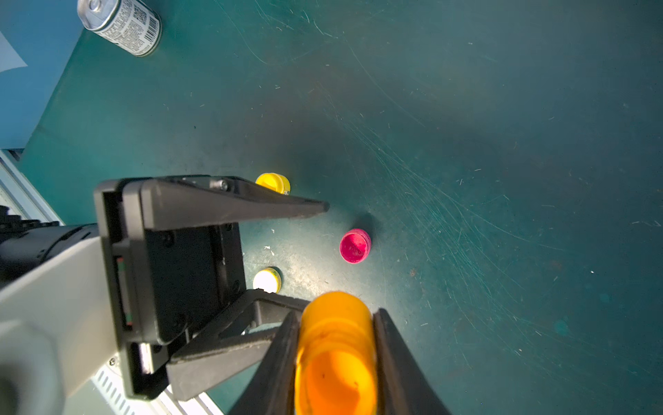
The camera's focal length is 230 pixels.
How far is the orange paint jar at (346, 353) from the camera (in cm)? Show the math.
Real size ≈ 2.6 cm
Edge pixels: (297, 353), (376, 353)
Apparent size = 376 − 297 = 79 px
Depth = focal length × real size / apparent size = 230 × 2.6 / 79 = 7.6 cm
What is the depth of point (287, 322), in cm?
8.5
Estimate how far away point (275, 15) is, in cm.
32.1
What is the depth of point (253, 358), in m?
0.118
